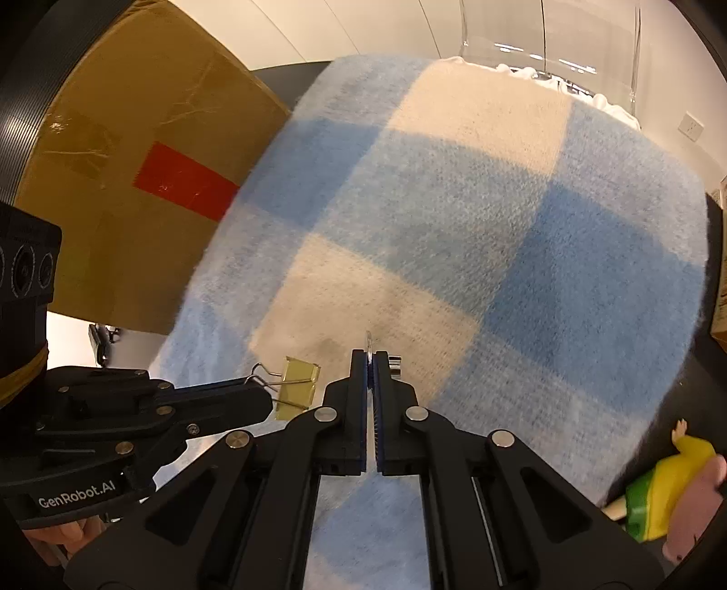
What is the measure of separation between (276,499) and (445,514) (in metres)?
0.035

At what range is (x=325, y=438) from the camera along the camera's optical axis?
2.72 inches

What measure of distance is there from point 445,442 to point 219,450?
0.195 ft

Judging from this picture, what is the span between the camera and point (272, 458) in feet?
0.203

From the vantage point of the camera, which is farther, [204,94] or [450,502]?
[204,94]

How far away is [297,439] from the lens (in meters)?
0.064

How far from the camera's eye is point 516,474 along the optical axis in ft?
0.163

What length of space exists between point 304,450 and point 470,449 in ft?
0.146

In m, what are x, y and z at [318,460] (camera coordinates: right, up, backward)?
(-0.012, -0.045, -0.062)

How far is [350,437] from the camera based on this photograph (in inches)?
2.77

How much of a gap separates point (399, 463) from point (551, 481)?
0.137ft

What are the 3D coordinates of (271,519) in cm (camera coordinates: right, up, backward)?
(-1.9, -4.7, -4.0)

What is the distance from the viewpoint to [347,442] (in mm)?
68

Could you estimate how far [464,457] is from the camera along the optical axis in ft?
0.185

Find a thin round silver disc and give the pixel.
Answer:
(369,341)

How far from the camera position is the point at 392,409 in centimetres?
8.2

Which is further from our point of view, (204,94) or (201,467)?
(204,94)
